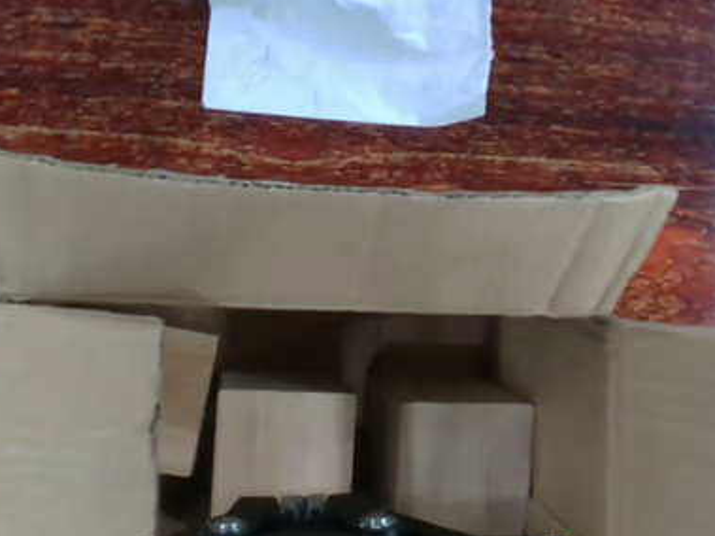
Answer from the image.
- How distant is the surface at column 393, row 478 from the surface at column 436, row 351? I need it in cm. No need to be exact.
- 8 centimetres
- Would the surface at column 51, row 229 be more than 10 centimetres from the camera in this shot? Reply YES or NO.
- YES
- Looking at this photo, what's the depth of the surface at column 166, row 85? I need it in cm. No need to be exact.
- 40 centimetres
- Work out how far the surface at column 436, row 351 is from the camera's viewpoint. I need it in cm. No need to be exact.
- 43 centimetres
